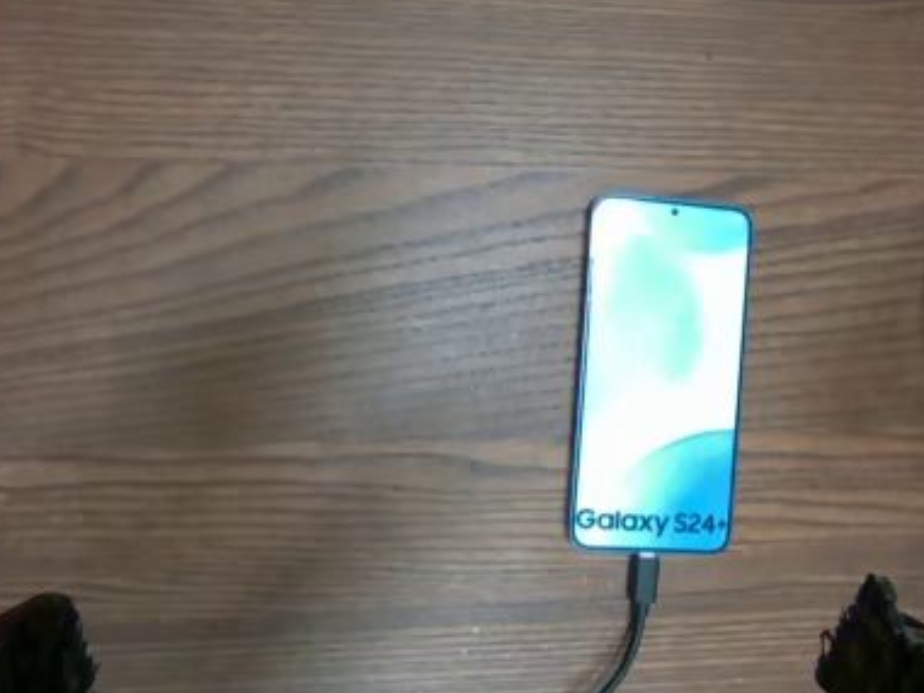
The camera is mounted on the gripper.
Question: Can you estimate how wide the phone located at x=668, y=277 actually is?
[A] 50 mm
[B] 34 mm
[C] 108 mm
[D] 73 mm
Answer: D

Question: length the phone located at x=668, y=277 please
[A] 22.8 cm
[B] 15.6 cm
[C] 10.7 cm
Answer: B

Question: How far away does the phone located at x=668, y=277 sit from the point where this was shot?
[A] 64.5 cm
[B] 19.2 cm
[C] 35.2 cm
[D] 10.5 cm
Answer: C

